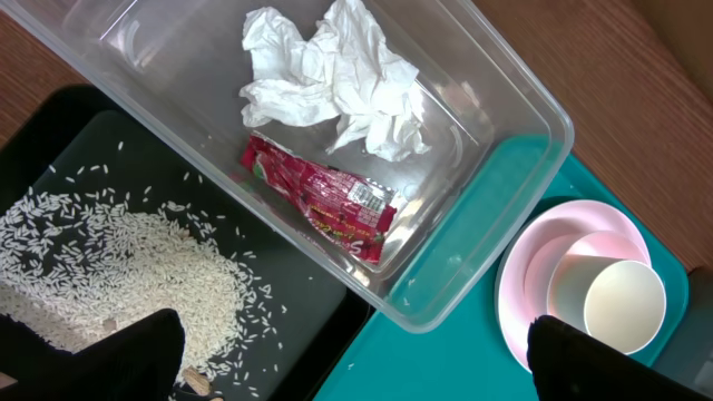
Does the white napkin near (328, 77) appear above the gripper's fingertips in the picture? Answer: Yes.
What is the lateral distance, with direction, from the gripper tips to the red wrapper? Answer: The sideways correction needed to align the end effector with the red wrapper is 1.5 cm left.
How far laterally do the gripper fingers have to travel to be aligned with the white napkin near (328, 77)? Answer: The lateral move that lines the hand up with the white napkin is 2.2 cm left.
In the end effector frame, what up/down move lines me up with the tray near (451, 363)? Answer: Measured in the wrist cam image, the tray near (451, 363)'s vertical distance from the end effector's aim line is 22.7 cm down.
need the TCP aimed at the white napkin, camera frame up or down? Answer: For pointing at the white napkin, the required shift in the wrist image is up.
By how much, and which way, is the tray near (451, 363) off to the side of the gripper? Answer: With respect to the gripper tips, the lateral displacement of the tray near (451, 363) is 9.3 cm right.
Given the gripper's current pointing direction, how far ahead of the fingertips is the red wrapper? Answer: The remaining forward travel before the fingers are even with the red wrapper is 20.3 cm.
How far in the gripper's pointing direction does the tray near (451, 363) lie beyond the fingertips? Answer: Depth-wise, along the approach, the tray near (451, 363) lies in front of the fingers by 17.8 cm.
